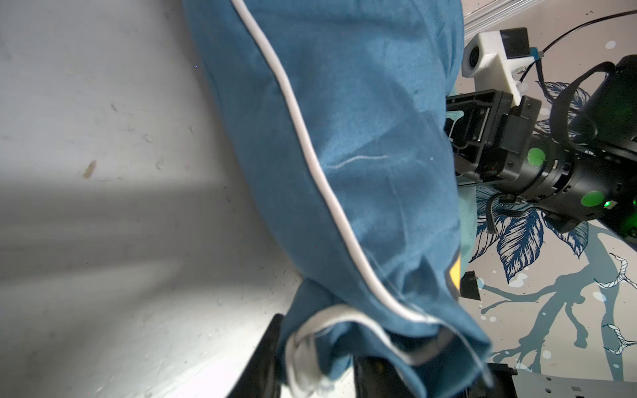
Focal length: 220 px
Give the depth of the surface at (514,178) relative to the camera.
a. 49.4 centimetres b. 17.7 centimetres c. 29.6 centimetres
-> b. 17.7 centimetres
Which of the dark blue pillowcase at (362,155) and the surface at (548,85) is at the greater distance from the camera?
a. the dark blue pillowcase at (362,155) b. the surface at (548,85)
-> b. the surface at (548,85)
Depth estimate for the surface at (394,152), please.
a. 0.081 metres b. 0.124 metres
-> a. 0.081 metres
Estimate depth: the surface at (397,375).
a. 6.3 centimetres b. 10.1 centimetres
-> a. 6.3 centimetres
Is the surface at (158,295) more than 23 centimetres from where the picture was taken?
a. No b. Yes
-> a. No
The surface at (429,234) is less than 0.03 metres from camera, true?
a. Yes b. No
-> b. No
